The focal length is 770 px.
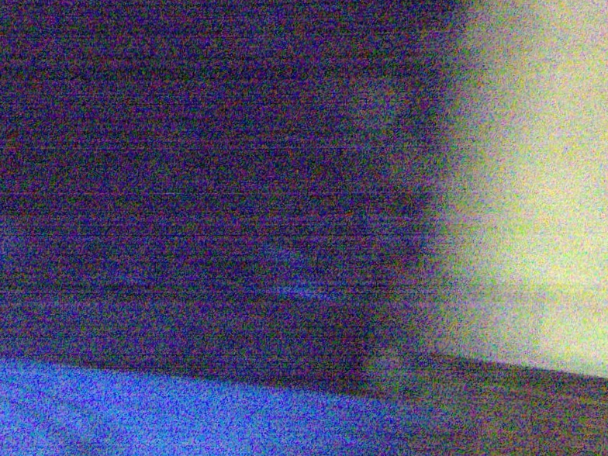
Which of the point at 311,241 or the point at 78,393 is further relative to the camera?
the point at 311,241

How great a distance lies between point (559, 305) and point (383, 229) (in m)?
10.3

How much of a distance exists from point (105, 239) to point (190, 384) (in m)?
3.80

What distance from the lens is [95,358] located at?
1292 centimetres

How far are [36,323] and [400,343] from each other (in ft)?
21.0

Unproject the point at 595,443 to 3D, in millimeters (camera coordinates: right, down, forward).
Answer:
(797, 586, 2327)

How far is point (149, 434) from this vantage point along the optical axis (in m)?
7.41

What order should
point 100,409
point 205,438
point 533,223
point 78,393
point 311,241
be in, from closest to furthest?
point 533,223, point 205,438, point 100,409, point 78,393, point 311,241

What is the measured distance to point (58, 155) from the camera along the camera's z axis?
14014 millimetres

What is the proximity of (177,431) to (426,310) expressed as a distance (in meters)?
7.20

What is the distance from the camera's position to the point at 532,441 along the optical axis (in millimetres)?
2348

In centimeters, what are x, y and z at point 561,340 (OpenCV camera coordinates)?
(108, 48, 359)

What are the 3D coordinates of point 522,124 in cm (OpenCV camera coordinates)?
(93, -43, 372)

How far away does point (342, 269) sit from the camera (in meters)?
14.7

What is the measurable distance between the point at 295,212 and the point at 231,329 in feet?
10.5

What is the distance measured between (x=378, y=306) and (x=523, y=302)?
10.3 m

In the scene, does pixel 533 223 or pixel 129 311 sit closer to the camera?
pixel 533 223

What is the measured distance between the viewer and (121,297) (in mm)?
13093

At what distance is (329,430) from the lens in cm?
909

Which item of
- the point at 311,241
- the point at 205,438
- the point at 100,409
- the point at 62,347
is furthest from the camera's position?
the point at 311,241

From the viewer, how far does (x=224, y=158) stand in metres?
17.1

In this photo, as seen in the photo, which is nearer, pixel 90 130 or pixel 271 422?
pixel 271 422

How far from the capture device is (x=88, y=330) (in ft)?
42.7
